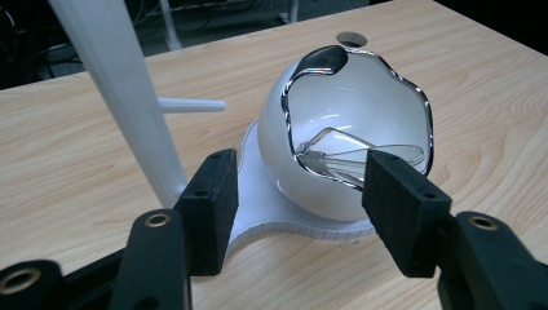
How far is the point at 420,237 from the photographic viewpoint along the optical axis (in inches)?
2.92

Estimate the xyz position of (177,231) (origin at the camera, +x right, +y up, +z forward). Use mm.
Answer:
(-22, -17, 64)

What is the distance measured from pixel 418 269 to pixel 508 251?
0.025m

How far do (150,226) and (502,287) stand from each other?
0.071 meters

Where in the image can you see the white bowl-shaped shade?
[348, 122]

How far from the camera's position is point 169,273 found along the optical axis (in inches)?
2.06

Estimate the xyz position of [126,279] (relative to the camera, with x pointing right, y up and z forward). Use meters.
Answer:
(-0.027, -0.023, 0.051)

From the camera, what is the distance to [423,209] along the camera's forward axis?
0.072 meters

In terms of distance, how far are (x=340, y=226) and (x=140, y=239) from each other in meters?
0.254

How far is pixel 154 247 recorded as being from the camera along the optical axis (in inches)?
2.32

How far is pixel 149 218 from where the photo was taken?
0.224ft

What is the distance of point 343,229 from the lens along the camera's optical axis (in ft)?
0.946

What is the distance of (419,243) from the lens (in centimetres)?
7.5

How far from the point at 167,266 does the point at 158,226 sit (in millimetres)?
15

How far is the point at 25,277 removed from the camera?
5.5 cm
